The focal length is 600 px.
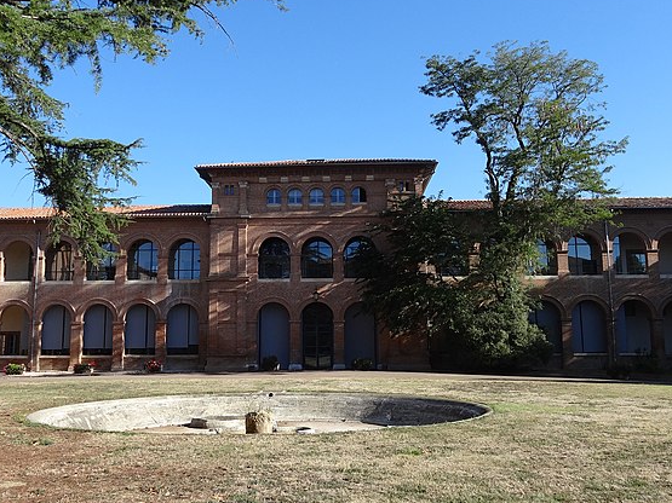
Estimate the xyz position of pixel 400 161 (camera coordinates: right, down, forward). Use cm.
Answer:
(343, -483, 3271)

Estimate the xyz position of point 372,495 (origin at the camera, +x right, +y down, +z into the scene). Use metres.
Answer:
(0.37, 2.47, 6.08)

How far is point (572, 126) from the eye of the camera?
30.0 meters

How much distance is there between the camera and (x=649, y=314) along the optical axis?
33.4 metres

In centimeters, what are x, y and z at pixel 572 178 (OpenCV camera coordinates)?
(1124, -348, 2931)

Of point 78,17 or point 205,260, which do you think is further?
point 205,260

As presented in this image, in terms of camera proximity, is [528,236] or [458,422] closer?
[458,422]

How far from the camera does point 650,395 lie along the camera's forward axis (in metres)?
16.3

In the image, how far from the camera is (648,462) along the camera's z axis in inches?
301

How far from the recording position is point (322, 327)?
32.9 meters

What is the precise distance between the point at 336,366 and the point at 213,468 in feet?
81.1

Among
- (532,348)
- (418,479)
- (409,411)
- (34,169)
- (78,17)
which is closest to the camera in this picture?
(418,479)

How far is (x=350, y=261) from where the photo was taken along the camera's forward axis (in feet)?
108

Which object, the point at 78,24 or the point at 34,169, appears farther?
the point at 34,169

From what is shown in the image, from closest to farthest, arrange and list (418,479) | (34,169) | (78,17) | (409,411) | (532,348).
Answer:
(418,479) < (78,17) < (34,169) < (409,411) < (532,348)

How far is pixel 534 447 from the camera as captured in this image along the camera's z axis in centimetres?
855

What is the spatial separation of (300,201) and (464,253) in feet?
30.5

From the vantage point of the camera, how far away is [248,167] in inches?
1301

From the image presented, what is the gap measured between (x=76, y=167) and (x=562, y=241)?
28.7m

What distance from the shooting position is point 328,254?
33352mm

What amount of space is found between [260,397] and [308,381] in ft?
18.6

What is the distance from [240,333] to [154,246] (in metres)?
7.12

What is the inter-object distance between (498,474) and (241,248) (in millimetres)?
26836
